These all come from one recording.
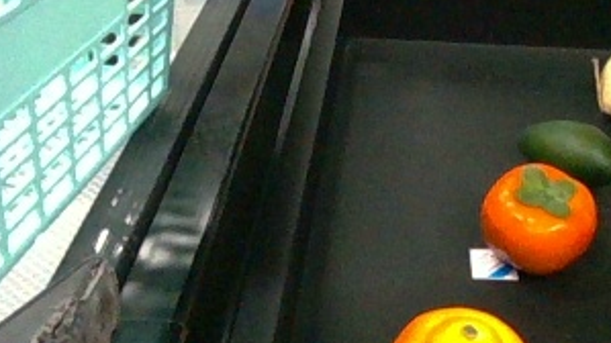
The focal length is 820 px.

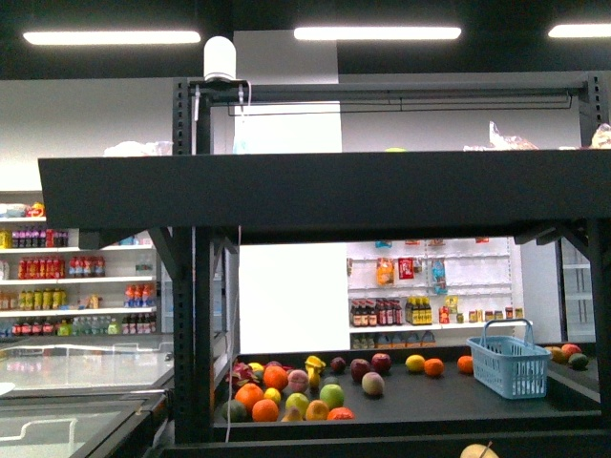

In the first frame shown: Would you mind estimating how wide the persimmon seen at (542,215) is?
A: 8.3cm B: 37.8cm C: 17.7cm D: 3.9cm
A
